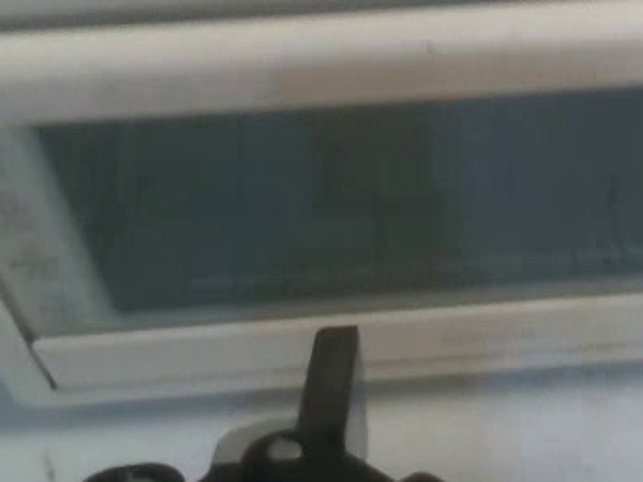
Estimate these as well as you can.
viewer distance to the handle at pixel (423, 56): 28.7 centimetres
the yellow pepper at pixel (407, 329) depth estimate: yellow pepper not visible
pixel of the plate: can't see any plate
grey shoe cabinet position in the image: not in this picture
